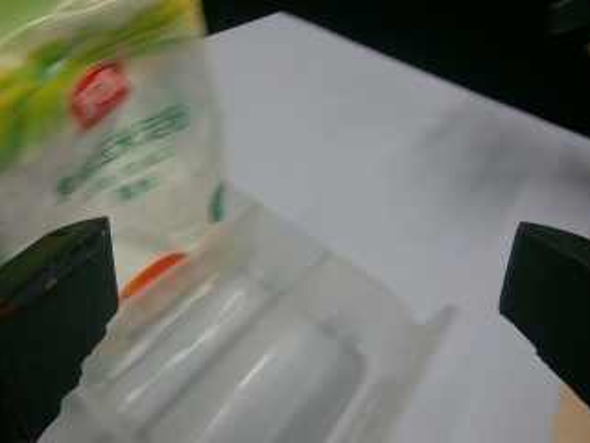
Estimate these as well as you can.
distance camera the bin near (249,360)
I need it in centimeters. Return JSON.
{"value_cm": 23.5}
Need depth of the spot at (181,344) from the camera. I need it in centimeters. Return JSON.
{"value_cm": 23.4}
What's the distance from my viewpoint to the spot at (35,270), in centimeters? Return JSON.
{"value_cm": 6.1}
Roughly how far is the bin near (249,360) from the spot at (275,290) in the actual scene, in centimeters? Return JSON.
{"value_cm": 5.4}
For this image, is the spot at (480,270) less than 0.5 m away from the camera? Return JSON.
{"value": true}
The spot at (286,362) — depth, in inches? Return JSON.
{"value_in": 9.4}
